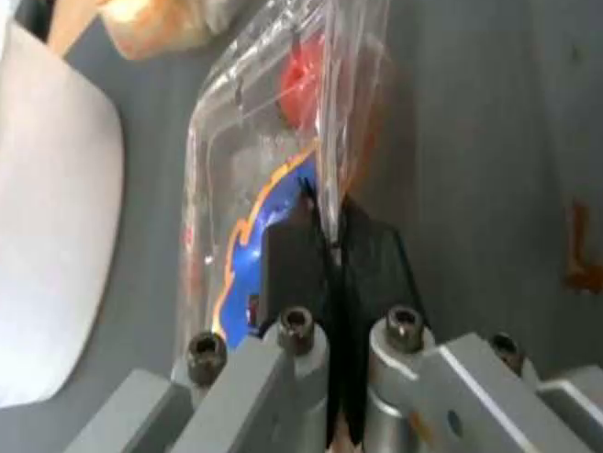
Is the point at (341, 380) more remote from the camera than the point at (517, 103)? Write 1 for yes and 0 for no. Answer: 0
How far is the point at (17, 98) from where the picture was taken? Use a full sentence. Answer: From the viewpoint of this photo, the point at (17, 98) is 0.251 m away.
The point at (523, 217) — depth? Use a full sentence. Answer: Measured from the camera, the point at (523, 217) is 0.127 m away.
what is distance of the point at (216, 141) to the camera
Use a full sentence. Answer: The point at (216, 141) appears at a camera distance of 0.172 m.
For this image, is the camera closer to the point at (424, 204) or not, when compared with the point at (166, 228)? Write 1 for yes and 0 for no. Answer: 1
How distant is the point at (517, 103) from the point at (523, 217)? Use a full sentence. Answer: The point at (523, 217) and the point at (517, 103) sit about 0.026 m from each other.
